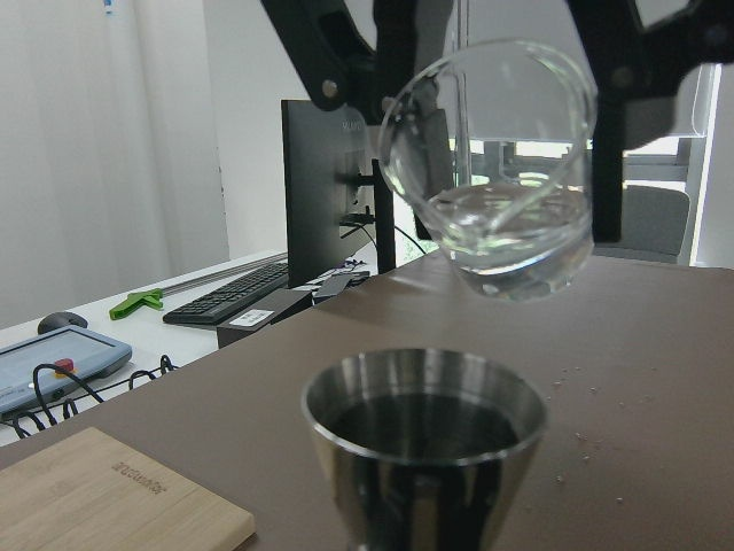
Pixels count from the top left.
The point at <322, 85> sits 17 cm from the camera.
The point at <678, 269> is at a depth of 109 cm.
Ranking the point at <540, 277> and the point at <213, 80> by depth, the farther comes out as the point at <213, 80>.
